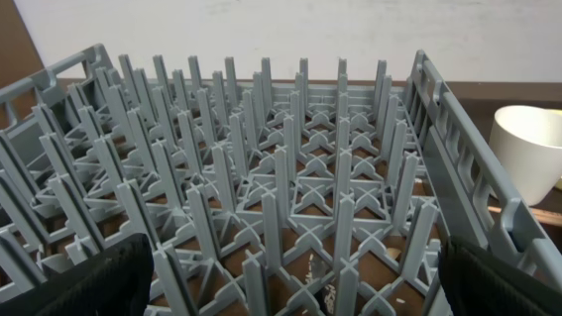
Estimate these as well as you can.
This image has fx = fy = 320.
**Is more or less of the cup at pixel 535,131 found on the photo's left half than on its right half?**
Less

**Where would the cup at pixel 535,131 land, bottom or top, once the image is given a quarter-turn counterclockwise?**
Top

